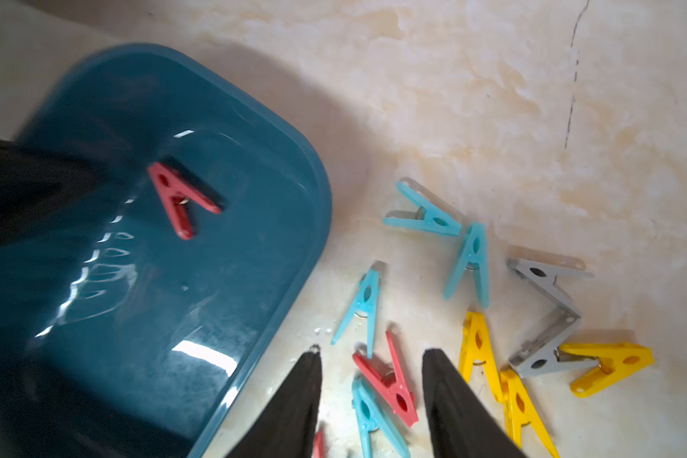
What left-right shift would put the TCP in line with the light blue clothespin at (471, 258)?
0.070 m right or so.

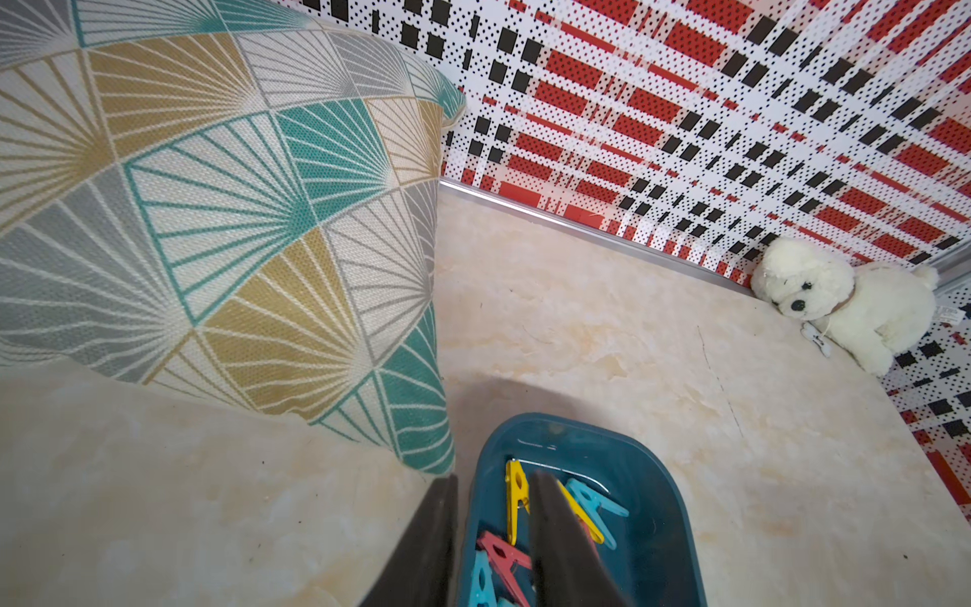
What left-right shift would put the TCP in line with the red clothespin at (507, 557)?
0.013 m right or so.

